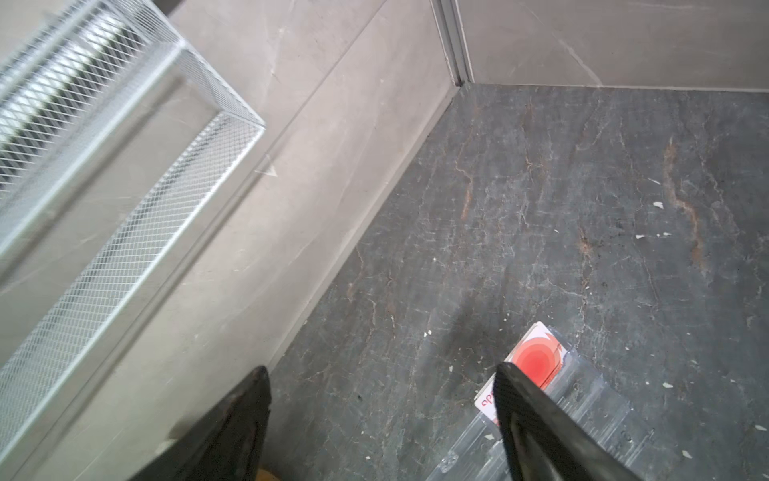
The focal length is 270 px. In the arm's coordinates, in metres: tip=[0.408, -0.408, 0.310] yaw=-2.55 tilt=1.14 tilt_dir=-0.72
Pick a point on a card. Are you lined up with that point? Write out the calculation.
Card: at (537, 362)
Where the gripper would land if lowered straight down: (484, 408)
Offset right in the picture ≈ 0.051 m
Offset up in the picture ≈ 0.032 m
Picture right, in the arm's axes = (cos(yaw), sin(yaw)) = (cos(-2.55), sin(-2.55)) = (-0.830, -0.558)
Picture up, in the arm's axes = (-sin(yaw), cos(yaw)) = (0.558, -0.830)
Move = offset right * picture right + offset up * picture up = 0.051 * (-0.830, -0.558) + 0.032 * (0.558, -0.830) = (-0.024, -0.055) m
Goal = tip + move = (0.408, -0.408) + (-0.024, -0.055) = (0.384, -0.463) m
Distance to move = sqrt((-0.024)^2 + (-0.055)^2) = 0.060 m
Lined up (within 0.02 m)? 0.060 >= 0.02, so no
